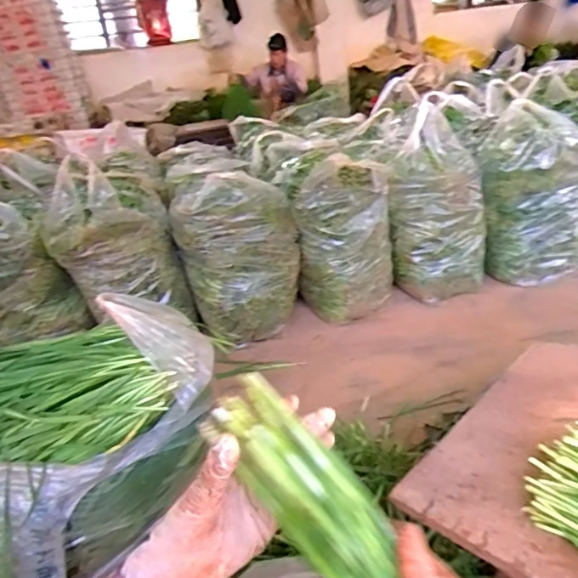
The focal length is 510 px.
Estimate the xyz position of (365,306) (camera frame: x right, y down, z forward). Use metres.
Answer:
(0.239, 0.055, 1.607)

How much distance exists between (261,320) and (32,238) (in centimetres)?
67.1

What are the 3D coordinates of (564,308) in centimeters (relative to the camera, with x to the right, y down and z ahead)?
(88.4, 6.1, 163.8)

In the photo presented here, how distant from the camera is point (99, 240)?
1.349 meters

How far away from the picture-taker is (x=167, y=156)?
204.5 centimetres

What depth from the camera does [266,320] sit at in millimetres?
1549

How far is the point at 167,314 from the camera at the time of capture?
77.1cm

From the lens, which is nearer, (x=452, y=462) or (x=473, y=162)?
(x=452, y=462)

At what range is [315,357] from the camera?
1514 millimetres

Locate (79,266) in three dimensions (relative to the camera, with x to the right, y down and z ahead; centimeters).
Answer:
(-57.0, -6.1, 138.9)

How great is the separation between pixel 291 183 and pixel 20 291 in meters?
0.828

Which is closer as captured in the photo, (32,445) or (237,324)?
(32,445)

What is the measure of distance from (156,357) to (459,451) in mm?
404

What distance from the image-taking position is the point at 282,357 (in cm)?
152.0

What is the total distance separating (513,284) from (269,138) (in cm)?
99.8

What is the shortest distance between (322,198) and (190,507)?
3.927 ft

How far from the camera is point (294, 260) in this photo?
1561 millimetres

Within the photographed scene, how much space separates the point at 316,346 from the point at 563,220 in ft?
2.869

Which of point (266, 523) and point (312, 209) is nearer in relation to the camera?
point (266, 523)

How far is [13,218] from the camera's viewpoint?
1375mm

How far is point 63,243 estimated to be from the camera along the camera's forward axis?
1366mm

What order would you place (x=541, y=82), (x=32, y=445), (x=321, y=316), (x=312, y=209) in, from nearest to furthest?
(x=32, y=445) → (x=312, y=209) → (x=321, y=316) → (x=541, y=82)

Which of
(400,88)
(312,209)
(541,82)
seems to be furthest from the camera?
(400,88)
